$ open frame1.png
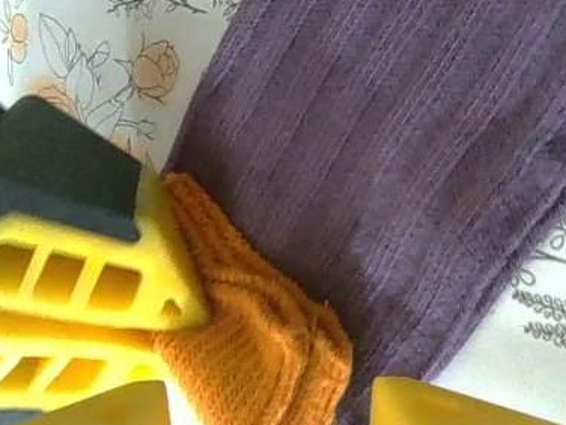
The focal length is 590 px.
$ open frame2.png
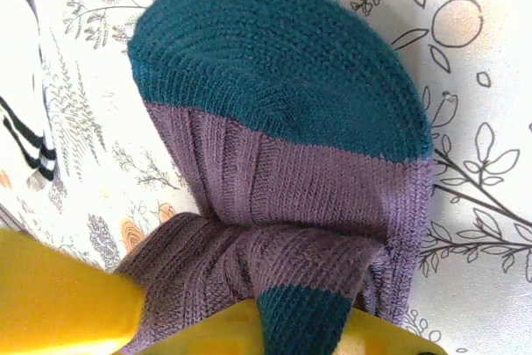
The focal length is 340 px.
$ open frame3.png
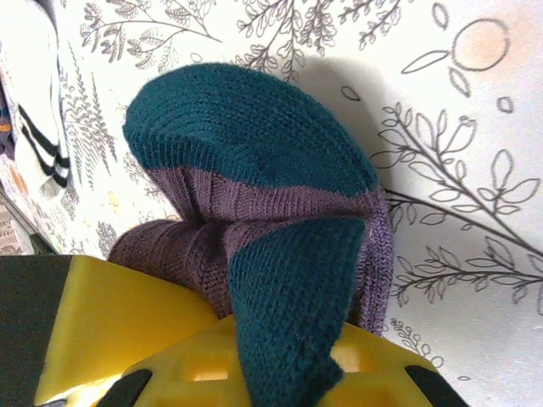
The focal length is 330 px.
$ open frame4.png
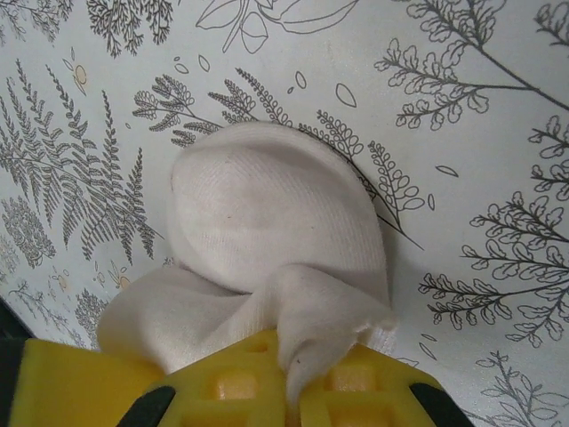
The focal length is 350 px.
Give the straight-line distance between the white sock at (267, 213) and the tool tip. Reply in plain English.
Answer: The straight-line distance between the gripper tips and the white sock at (267, 213) is 3.6 cm.
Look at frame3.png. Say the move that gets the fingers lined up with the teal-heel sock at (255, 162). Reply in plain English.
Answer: Lining the jaws up with the teal-heel sock at (255, 162) requires a translation of 0.6 cm left and 4.4 cm up.
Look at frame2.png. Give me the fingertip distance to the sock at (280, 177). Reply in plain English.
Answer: The gap between the jaw tips and the sock at (280, 177) is about 3.8 cm.
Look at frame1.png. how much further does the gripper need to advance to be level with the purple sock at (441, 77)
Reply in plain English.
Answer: Ignoring sideways offset, the purple sock at (441, 77) is ahead of the fingertips along the tool axis by 5.0 cm.
